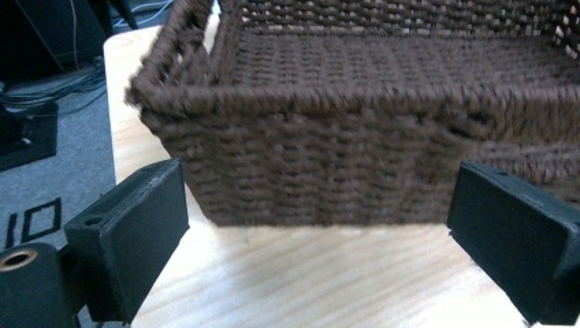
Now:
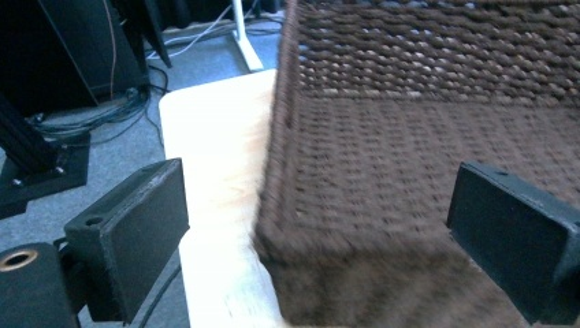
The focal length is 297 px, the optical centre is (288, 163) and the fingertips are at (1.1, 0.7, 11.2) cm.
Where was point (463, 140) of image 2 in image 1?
[400, 68]
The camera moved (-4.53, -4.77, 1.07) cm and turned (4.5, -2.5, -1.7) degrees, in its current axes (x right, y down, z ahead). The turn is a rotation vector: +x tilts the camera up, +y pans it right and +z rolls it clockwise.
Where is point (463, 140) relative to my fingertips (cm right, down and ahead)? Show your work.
Same point in image 1: (400, 68)
Lens distortion: small
Corrected for the turn = (400, 68) rotated by (-4.5, 2.5, 1.7) degrees = (415, 95)
Disparity in x = 415 - 463 = -48 px
Pixels from centre = 415 - 288 = 127 px
Depth = (focal length * move right - pixels from centre * move ahead) / disparity = (297 * (-4.53) - 127 * 1.07) / (-48) = (-1345.41 - 135.89) / (-48) = -1481.3 / (-48) = 30.9 cm
Right of the camera: about 18.3 cm
Down from the camera: about -2.5 cm
From the fingertips = (right, down, depth) - fingertips = (18.3, -2.5, 30.9) - (1.1, 0.7, 11.2) = (17.2, -3.2, 19.7) cm
Between the fingers? no
